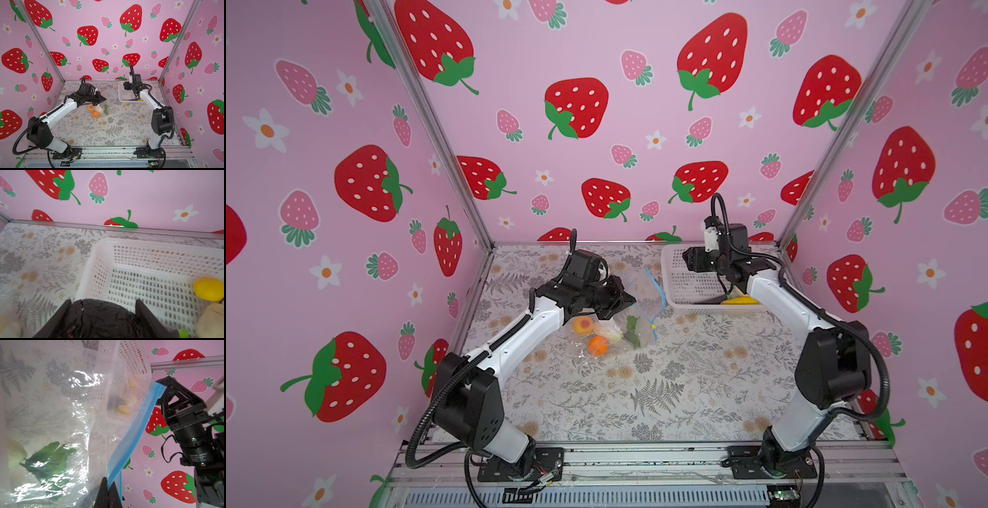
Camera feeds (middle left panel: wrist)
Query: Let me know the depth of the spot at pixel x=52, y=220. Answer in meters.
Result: ~0.480 m
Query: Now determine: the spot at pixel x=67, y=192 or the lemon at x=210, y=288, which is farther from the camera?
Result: the spot at pixel x=67, y=192
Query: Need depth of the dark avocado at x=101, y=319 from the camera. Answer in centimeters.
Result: ~7.0 cm
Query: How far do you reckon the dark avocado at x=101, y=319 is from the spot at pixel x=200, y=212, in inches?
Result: ~15.8 in
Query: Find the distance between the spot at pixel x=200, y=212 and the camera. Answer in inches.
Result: ~12.2 in
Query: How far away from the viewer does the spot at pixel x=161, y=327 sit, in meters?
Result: ~0.065 m
